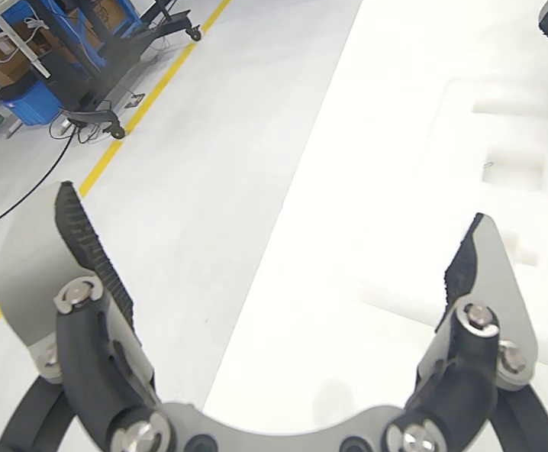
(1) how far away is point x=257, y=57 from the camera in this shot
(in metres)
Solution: 1.991 metres
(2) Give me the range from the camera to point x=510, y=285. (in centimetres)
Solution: 9.0 centimetres
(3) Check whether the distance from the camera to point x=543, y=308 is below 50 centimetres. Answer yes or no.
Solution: Yes
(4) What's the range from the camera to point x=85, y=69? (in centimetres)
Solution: 217.7 centimetres
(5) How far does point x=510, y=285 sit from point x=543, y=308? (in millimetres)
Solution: 211 millimetres
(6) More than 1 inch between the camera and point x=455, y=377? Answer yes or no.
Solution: Yes
